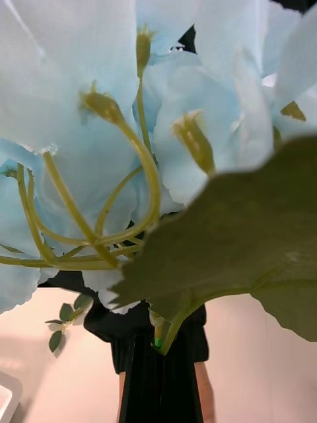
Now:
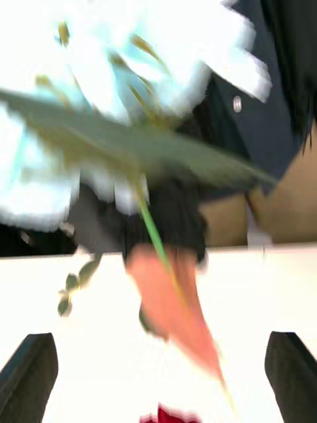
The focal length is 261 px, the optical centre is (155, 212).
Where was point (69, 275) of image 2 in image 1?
[64, 304]
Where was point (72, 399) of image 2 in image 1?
out of view
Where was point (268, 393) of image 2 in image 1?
out of view
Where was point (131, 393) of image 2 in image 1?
out of view
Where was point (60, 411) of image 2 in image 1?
out of view
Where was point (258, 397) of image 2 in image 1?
out of view
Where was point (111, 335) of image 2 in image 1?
[104, 373]
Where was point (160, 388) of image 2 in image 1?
out of view
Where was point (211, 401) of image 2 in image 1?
out of view
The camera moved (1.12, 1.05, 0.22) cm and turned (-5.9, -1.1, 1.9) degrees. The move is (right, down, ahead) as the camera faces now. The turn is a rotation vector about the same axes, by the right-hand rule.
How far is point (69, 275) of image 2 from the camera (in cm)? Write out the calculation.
Same point in image 1: (64, 304)
Lens distortion: small
Without the rotation = (64, 304) rotated by (5.9, 1.1, -1.9) degrees = (75, 277)
Shift in x = 75 − 69 = 6 px, too small to triangulate
Estimated depth ≈ 62.3 cm
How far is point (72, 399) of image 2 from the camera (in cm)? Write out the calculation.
Same point in image 1: out of view, so can't triangulate
Estimated depth ≈ 43.6 cm
